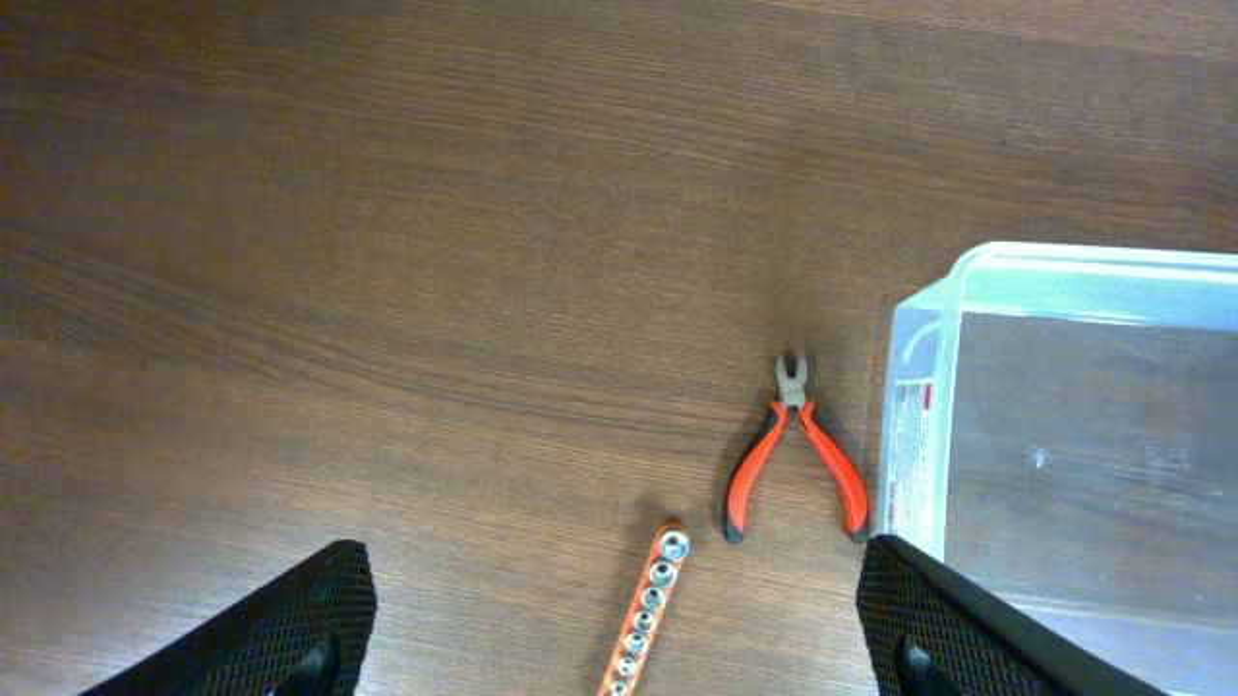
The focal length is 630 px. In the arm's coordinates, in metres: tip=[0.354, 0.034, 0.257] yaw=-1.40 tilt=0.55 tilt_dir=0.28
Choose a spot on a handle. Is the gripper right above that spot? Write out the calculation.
Handle: at (759, 451)
Going straight down, the gripper lands at: (648, 451)
Gap right in the image ~ 0.061 m
Gap up in the image ~ 0.002 m
Image right, in the arm's axes = (cos(yaw), sin(yaw)) = (cos(-1.40), sin(-1.40)) = (0.170, -0.985)
Image up, in the arm's axes = (-sin(yaw), cos(yaw)) = (0.985, 0.170)
Move = gap right * image right + gap up * image up = 0.061 * (0.170, -0.985) + 0.002 * (0.985, 0.170) = (0.012, -0.060) m
Target = tip + move = (0.354, 0.034) + (0.012, -0.060) = (0.366, -0.026) m
Distance to move = sqrt(0.012**2 + (-0.060)**2) = 0.061 m
Lined up (within 0.02 m)? 0.061 >= 0.02, so no
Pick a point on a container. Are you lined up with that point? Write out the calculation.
Container: at (1059, 484)
Going straight down, the gripper lands at: (648, 451)
Gap right in the image ~ 0.231 m
Gap up in the image ~ -0.015 m
Image right, in the arm's axes = (cos(yaw), sin(yaw)) = (cos(-1.40), sin(-1.40)) = (0.170, -0.985)
Image up, in the arm's axes = (-sin(yaw), cos(yaw)) = (0.985, 0.170)
Move = gap right * image right + gap up * image up = 0.231 * (0.170, -0.985) + (-0.015) * (0.985, 0.170) = (0.024, -0.230) m
Target = tip + move = (0.354, 0.034) + (0.024, -0.230) = (0.378, -0.196) m
Distance to move = sqrt(0.024**2 + (-0.230)**2) = 0.231 m
Lined up (within 0.02 m)? 0.231 >= 0.02, so no
